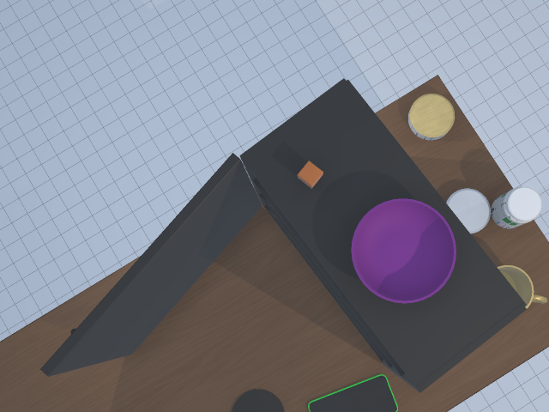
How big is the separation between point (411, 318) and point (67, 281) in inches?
55.40

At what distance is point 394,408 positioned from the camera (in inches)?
55.93

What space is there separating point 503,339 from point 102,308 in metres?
0.787

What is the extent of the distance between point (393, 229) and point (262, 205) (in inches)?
20.53

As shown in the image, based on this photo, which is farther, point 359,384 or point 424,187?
point 359,384

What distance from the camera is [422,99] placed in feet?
4.807

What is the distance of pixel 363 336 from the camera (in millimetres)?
1439

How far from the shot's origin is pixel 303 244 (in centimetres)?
115.6

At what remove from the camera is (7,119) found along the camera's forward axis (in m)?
2.241

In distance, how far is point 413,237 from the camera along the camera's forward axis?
0.992 meters

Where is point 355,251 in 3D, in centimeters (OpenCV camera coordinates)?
(10.1, 5.7, 97.2)

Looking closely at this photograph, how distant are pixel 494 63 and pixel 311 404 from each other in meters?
1.226

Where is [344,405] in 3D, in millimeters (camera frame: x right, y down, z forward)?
(128, 366, 1425)

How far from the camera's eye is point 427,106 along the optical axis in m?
1.463

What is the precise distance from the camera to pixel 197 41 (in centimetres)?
224.7

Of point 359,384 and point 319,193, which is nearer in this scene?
point 319,193
